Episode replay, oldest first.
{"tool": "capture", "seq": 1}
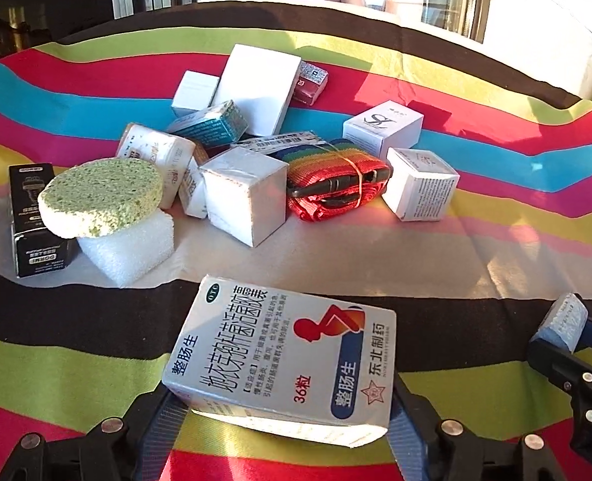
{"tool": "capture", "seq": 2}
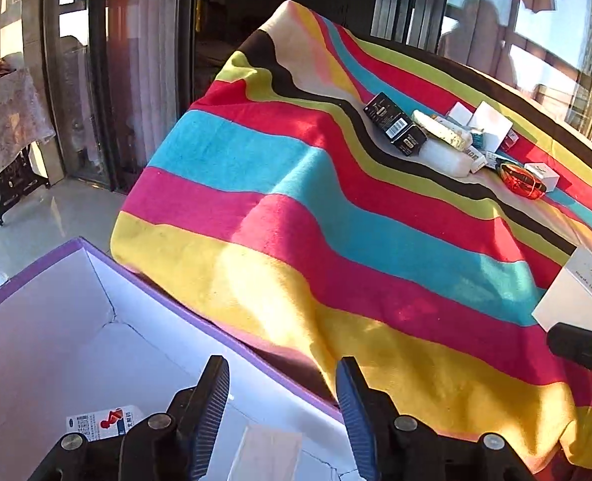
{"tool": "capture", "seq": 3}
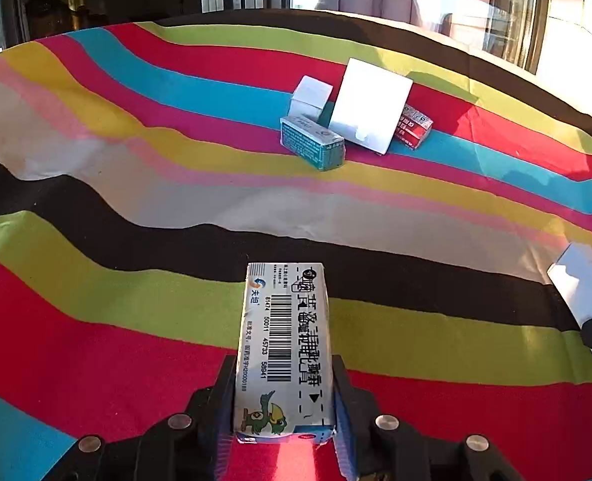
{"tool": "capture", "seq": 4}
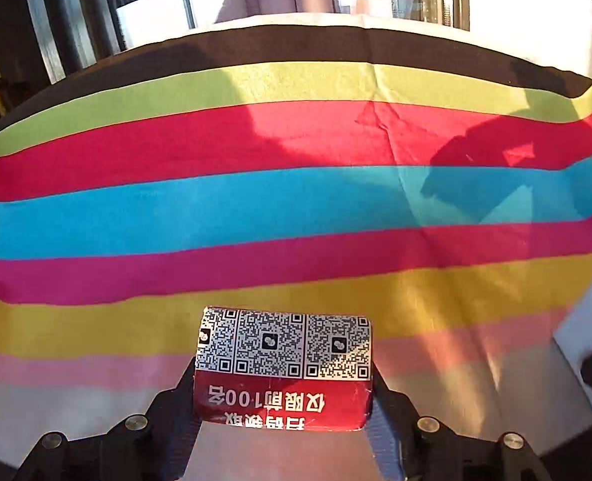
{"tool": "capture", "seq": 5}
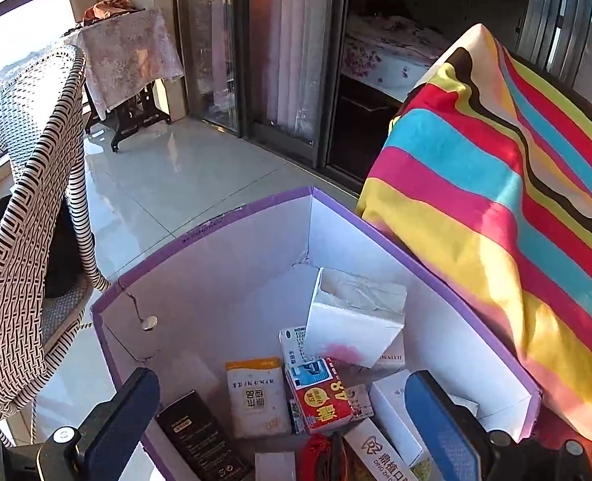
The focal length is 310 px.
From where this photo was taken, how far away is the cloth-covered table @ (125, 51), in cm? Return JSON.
{"result_cm": 108.3}
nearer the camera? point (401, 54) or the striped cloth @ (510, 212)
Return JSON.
{"result": "striped cloth @ (510, 212)"}
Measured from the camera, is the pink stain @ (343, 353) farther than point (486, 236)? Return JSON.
{"result": true}
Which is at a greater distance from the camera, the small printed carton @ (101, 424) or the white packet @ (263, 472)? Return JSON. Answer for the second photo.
{"result": "small printed carton"}
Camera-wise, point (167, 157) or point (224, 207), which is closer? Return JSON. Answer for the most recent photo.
{"result": "point (224, 207)"}
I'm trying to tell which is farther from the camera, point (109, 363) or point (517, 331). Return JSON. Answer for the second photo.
{"result": "point (109, 363)"}
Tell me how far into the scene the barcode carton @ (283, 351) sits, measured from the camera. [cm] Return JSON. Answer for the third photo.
{"result_cm": 10.2}
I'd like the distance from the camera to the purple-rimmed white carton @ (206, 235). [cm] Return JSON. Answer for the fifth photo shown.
{"result_cm": 26.2}
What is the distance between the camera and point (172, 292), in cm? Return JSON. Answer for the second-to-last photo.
{"result_cm": 20.0}
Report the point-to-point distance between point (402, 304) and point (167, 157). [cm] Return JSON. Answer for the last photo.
{"result_cm": 143.3}
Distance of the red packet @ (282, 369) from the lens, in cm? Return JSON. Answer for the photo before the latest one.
{"result_cm": 9.0}
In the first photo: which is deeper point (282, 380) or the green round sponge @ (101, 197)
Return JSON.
{"result": "green round sponge @ (101, 197)"}
